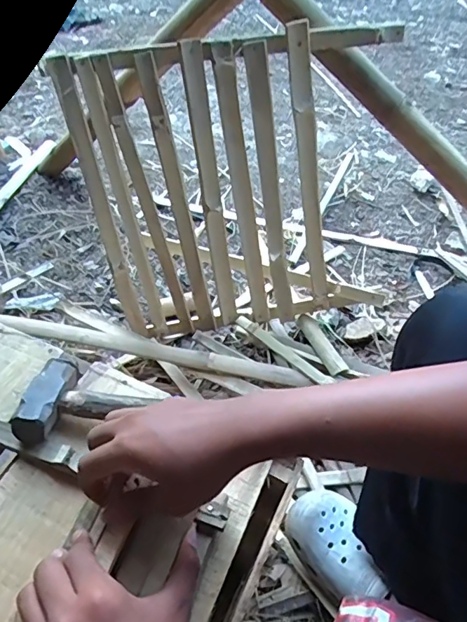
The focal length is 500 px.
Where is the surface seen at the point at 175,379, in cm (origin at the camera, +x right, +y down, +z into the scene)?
(-10.6, 12.5, 91.3)

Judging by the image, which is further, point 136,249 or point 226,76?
point 136,249

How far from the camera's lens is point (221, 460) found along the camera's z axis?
1.167ft

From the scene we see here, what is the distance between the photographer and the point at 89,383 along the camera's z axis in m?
0.51

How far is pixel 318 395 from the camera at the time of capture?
35.0cm

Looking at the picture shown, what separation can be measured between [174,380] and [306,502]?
334 millimetres

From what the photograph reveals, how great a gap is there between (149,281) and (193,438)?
57.0 centimetres

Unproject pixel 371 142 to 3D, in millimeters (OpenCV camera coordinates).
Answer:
(400, -489, 1448)

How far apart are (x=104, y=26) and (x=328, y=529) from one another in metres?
2.00

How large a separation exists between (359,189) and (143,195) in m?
0.71

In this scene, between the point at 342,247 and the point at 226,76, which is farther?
the point at 342,247

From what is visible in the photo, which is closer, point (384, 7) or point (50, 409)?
point (50, 409)

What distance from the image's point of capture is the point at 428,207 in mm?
1264

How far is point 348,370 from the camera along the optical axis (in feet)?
2.88

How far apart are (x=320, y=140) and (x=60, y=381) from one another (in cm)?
120.4

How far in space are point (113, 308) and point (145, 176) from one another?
0.33 meters

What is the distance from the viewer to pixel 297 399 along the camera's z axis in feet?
1.16

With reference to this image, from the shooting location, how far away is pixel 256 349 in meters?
0.97

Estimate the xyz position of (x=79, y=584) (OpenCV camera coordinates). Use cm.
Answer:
(-10.4, 18.5, 33.6)

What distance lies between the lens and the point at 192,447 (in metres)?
0.35

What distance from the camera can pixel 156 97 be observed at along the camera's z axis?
2.322 ft

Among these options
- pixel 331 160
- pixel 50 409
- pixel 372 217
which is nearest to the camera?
pixel 50 409

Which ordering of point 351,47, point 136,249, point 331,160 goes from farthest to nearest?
point 331,160
point 136,249
point 351,47
